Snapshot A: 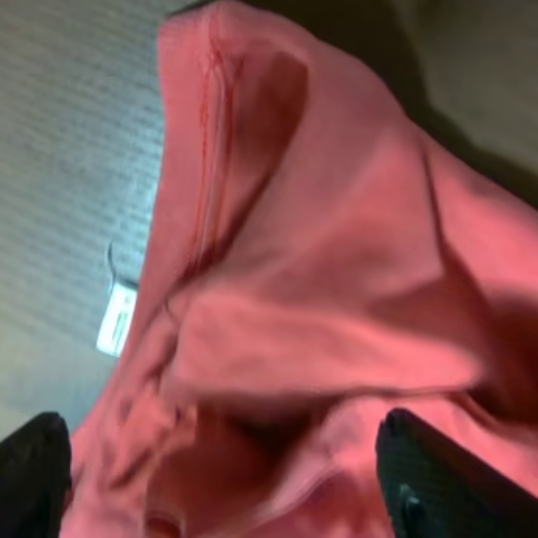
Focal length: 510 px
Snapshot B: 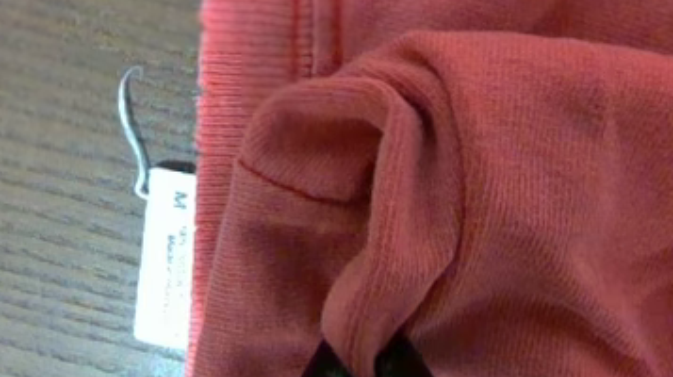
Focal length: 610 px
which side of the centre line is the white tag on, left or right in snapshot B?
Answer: Left.
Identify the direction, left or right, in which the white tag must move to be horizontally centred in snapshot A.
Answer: Right.
